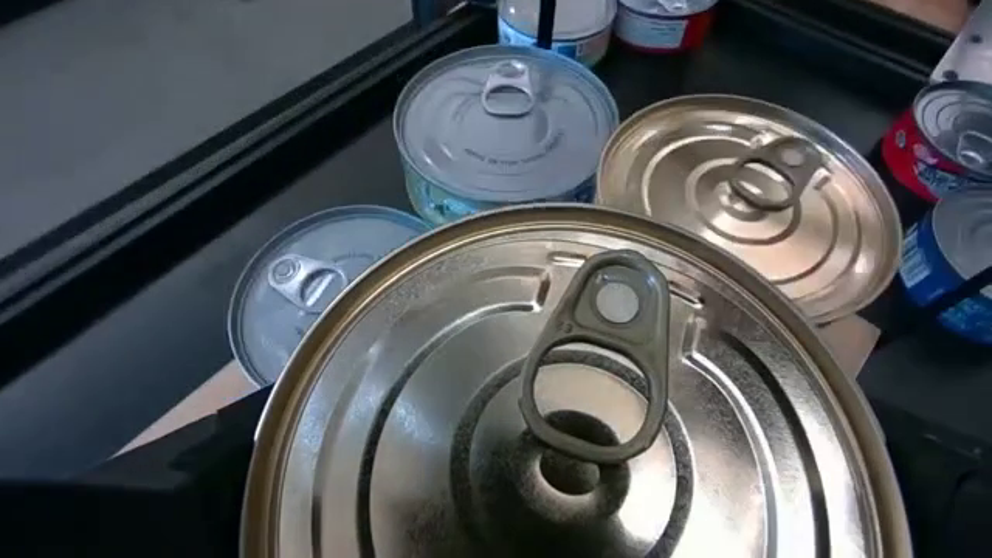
Distance from the claw tips to the gold tin at (574,389) is estimated at 2.8 cm.
